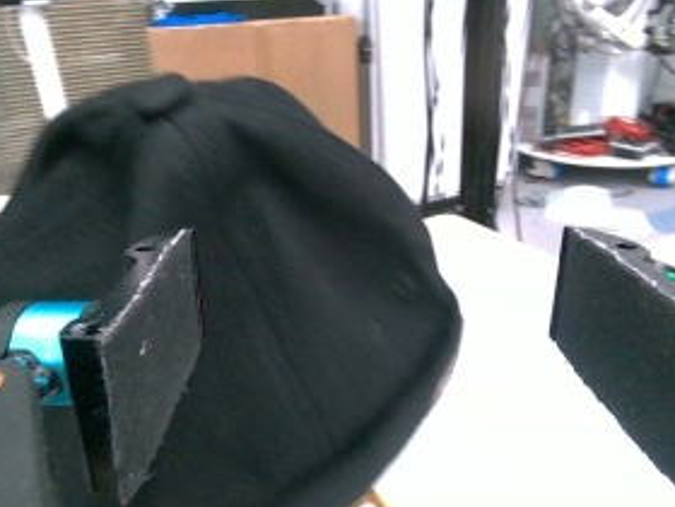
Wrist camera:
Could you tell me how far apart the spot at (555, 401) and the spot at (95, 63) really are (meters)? 2.28 m
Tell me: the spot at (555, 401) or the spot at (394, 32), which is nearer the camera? The spot at (555, 401)
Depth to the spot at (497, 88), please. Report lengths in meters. 1.40 m
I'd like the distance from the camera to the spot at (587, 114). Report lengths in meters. 2.87 m
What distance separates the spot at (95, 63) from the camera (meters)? 2.13 m
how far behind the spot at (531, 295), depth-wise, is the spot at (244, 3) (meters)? 1.42 m
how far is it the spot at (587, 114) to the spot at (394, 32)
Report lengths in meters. 1.51 m
